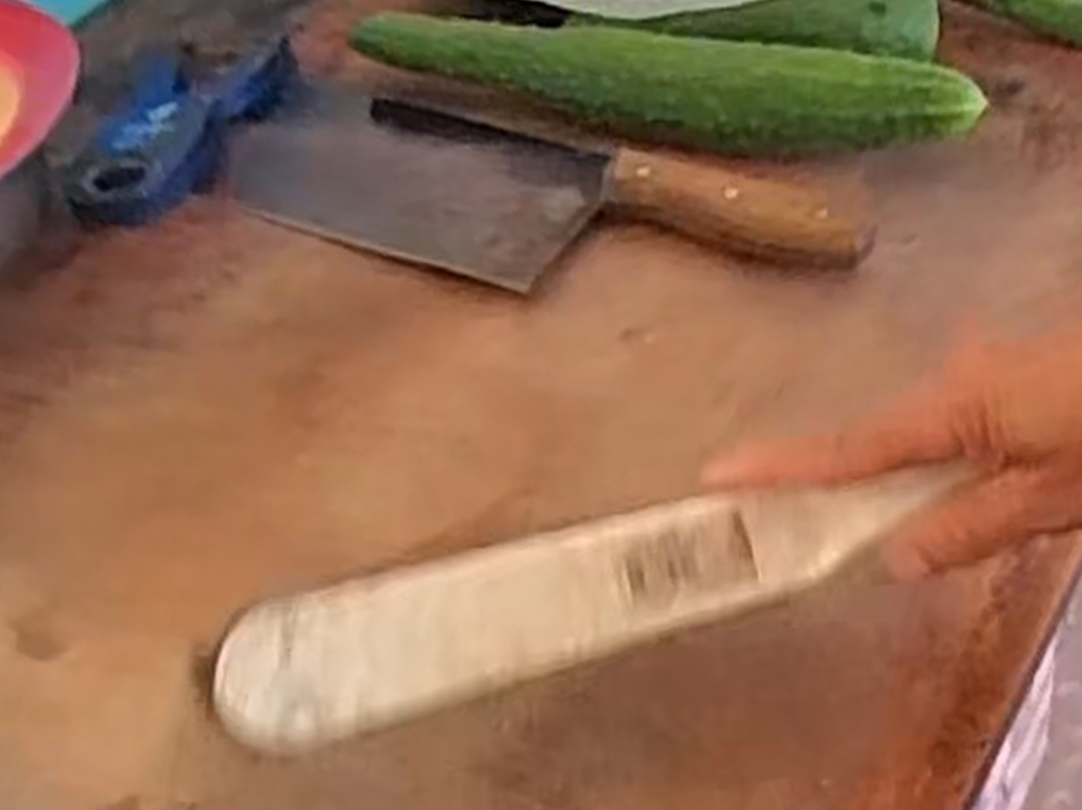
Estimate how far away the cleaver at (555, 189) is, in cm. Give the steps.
Endpoints: (244, 127), (854, 268)
Physical span ~ 27.9 cm
Span in the image = sqrt((854 - 244)**2 + (268 - 127)**2) = 626 px
Focal length ~ 1450 px
Distance from the camera = focal length * physical span / span in the image = 1450 * 27.9 / 626 = 64.6 cm
